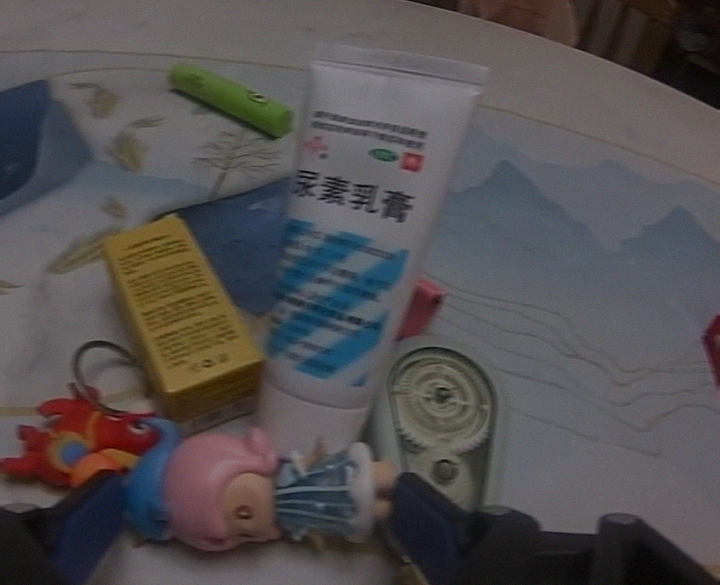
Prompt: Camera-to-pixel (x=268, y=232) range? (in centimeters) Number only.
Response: 25.2

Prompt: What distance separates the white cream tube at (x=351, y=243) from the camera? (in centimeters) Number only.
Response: 15.8

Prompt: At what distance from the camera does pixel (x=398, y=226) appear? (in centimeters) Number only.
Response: 15.6

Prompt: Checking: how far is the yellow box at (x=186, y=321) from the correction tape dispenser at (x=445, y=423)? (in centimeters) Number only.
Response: 9.0

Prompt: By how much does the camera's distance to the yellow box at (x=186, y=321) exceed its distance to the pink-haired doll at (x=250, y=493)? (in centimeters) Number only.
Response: 3.2

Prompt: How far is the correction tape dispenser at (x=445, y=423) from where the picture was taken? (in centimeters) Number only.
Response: 19.0

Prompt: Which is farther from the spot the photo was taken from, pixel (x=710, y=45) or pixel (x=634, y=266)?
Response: pixel (x=710, y=45)

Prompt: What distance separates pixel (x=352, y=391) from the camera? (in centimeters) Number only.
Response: 16.1

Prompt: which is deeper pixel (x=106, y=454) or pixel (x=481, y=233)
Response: pixel (x=481, y=233)

